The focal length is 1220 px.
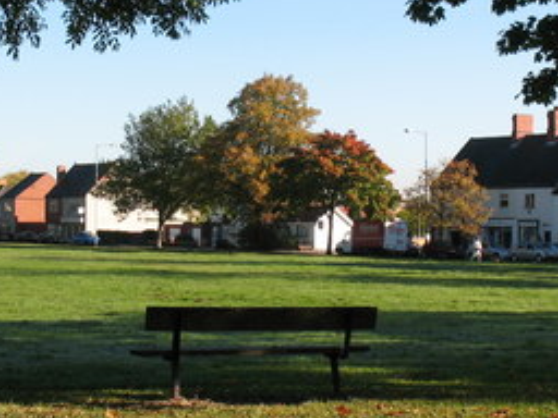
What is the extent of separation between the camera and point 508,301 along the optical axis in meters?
29.4

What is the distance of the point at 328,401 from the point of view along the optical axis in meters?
11.7

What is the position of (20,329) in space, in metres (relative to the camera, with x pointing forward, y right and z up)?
(19.63, -4.16, -1.95)

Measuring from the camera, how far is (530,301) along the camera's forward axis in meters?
29.5

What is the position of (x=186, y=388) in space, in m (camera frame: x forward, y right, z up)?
(12.59, -0.96, -1.85)

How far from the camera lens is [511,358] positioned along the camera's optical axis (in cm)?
1627

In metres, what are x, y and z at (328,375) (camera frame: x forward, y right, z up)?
(13.93, 0.56, -1.90)

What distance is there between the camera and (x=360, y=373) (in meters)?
14.1

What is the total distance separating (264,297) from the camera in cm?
2804

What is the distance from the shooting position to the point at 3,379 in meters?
13.1

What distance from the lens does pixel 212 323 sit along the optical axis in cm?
1140

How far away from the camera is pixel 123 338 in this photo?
733 inches

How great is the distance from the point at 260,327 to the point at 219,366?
3386 millimetres
